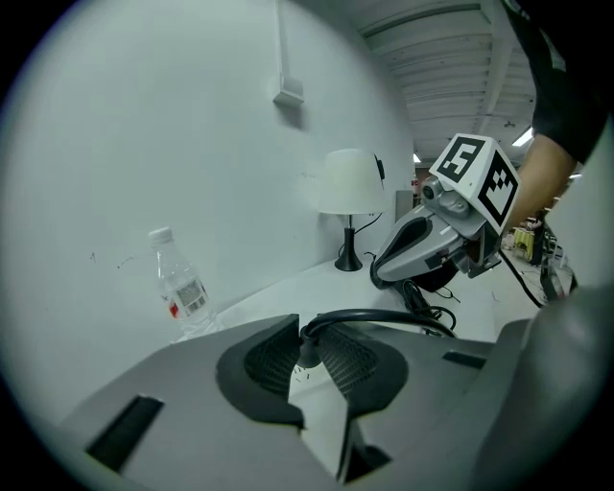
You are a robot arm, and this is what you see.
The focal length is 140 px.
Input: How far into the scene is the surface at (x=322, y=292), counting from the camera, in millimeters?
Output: 374 mm
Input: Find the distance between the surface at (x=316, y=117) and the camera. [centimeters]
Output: 41 cm
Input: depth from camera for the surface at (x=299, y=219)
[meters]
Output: 0.45 m
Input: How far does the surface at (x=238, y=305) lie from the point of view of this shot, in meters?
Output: 0.34 m
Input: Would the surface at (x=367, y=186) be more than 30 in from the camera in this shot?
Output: no
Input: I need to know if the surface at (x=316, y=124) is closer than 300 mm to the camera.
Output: no
